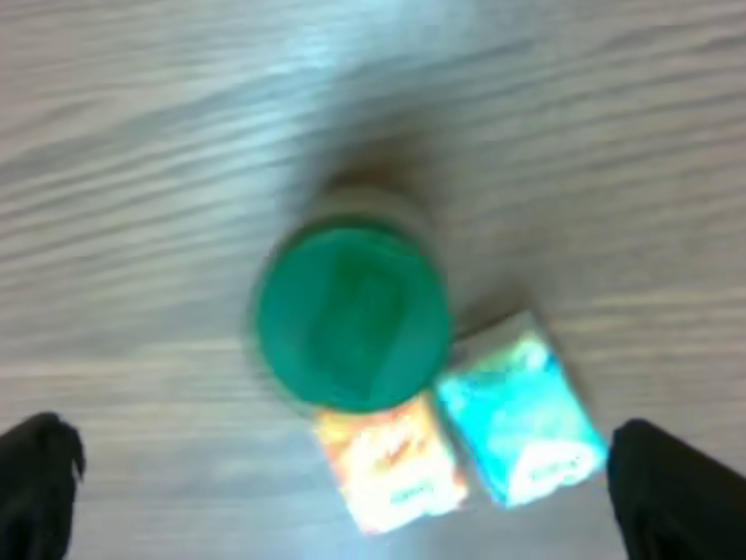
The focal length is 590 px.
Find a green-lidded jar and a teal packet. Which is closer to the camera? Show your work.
Green-lidded jar: at (351, 324), depth ~ 18.3 cm
Teal packet: at (508, 398), depth ~ 24.5 cm
Depths: 18.3 < 24.5
Answer: green-lidded jar
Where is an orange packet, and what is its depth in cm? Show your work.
Pixel: (387, 448)
Edges: (339, 482), (443, 437)
Size in pixels = sqrt((443 - 339)**2 + (482 - 437)**2) = 113 px
Actual size ~ 5.1 cm
Distance from the camera = focal length * actual size / size in pixels = 590 * 5.1 / 113 = 26.6 cm
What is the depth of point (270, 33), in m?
0.243
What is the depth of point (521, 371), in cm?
24.3
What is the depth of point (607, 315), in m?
0.265
